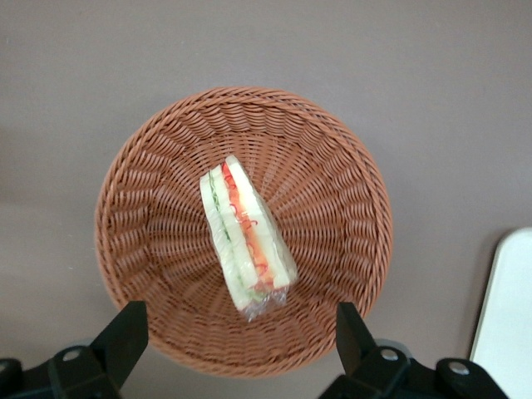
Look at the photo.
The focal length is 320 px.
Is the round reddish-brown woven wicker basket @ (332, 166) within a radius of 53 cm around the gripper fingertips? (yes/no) Yes.
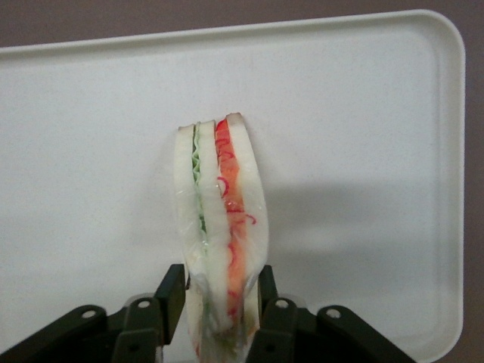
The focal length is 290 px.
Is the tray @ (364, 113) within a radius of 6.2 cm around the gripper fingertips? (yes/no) No.
